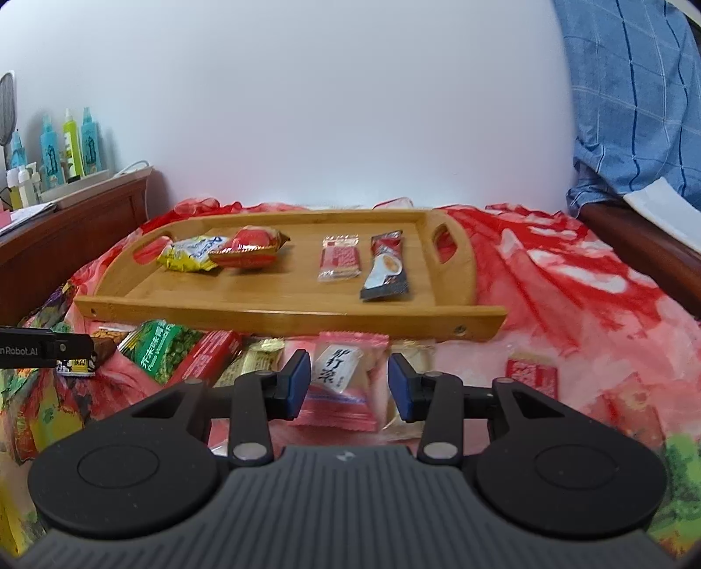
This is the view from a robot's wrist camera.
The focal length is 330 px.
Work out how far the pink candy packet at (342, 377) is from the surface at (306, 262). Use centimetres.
Around 17.6 centimetres.

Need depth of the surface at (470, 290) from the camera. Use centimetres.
21.9 centimetres from the camera.

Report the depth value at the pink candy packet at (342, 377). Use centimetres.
Depth: 17.0 centimetres.

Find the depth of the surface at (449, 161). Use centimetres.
It's 60.9 centimetres away.

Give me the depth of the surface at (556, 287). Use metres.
0.266 metres, roughly.

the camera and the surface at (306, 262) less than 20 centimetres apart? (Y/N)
N

